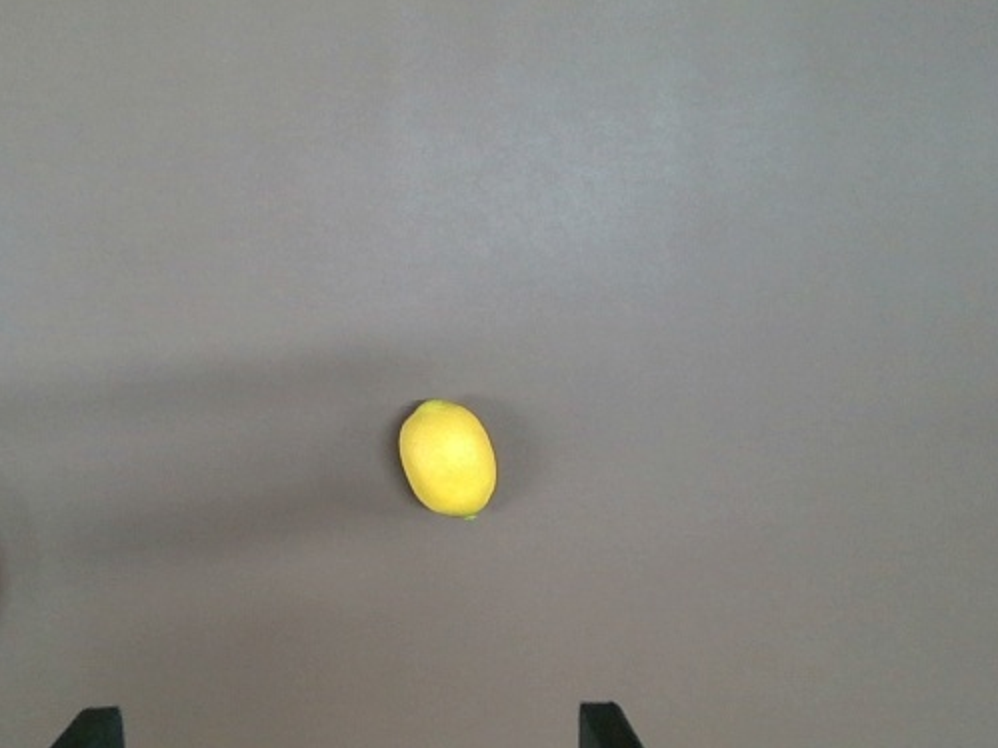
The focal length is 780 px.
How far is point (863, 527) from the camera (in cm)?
58.2
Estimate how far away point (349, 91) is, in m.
0.525
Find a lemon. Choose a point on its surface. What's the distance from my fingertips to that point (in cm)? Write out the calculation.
Where the fingertips would meet: pixel (353, 714), depth ≈ 16.4 cm
Lemon: pixel (447, 451), depth ≈ 52.6 cm
Ahead = object depth - fingertip depth = 52.6 - 16.4 = 36.2 cm
Right of the fingertips ≈ 3.9 cm
Down from the fingertips ≈ -4.8 cm
Total distance = √(ahead² + right² + down²) = √(36.2² + 3.9² + (-4.8)²) = 36.7 cm
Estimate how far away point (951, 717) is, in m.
0.615
